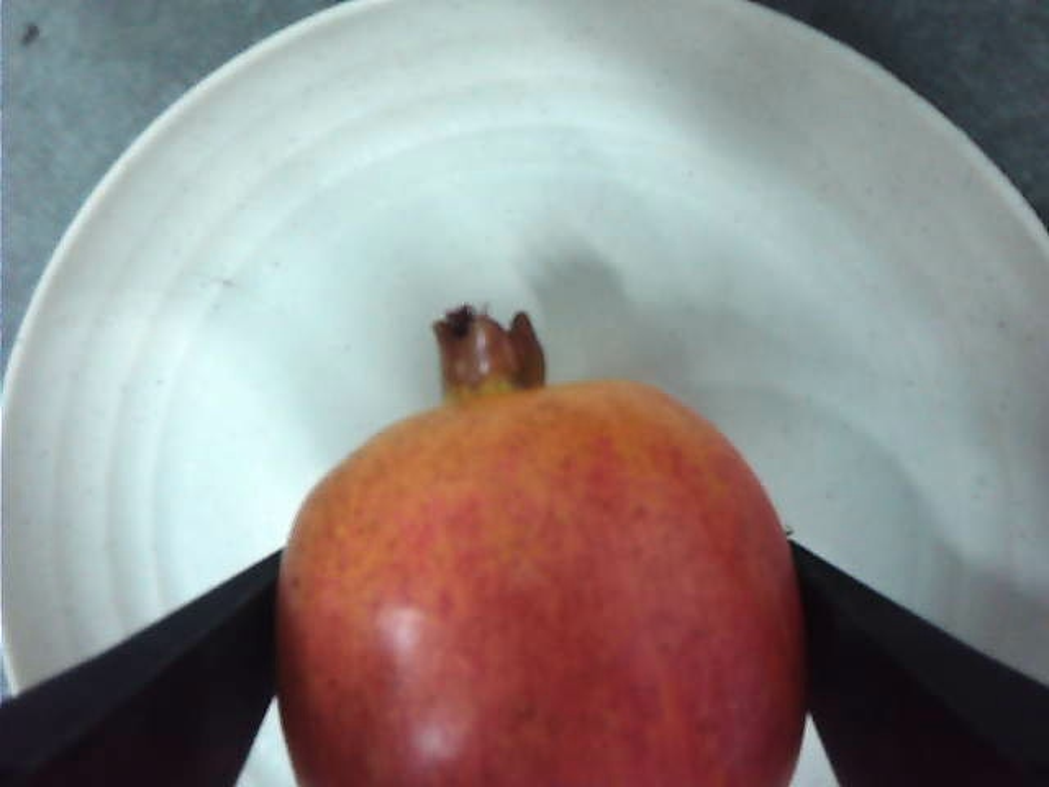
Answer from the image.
How far is the brown dried crown at (487, 350) from where the picture was taken? Tell me briefly.
Roughly 104 mm.
the brown dried crown at (487, 350) how wide
Tell me briefly.
About 15 mm, judging by the image.
